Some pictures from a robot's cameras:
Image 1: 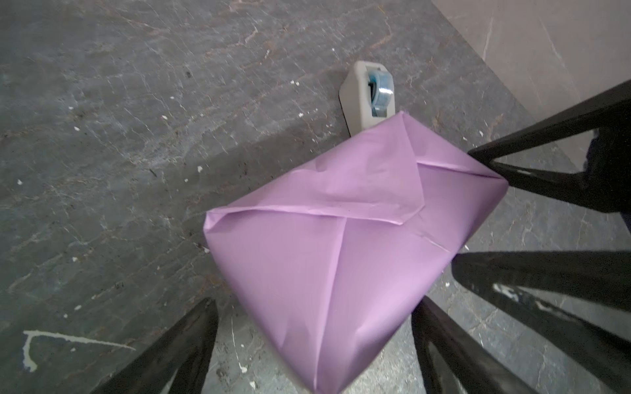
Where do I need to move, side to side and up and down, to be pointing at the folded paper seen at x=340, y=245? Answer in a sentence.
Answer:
1.1 cm to the right and 3.1 cm up should do it.
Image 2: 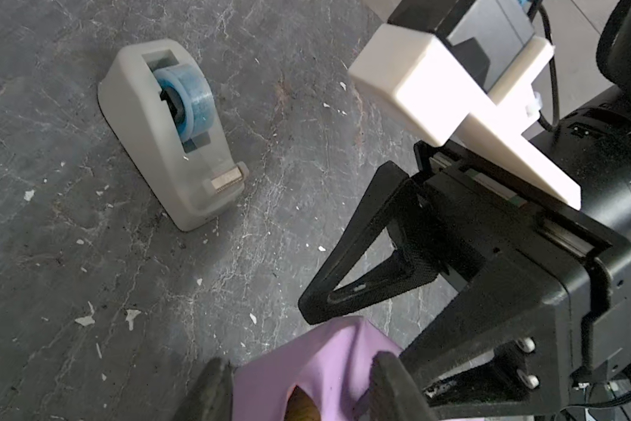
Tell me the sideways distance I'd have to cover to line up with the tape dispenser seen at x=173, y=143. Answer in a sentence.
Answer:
It's 8.1 cm to the left.
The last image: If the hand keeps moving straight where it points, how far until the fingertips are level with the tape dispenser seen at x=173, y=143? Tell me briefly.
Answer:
Roughly 17.6 cm.
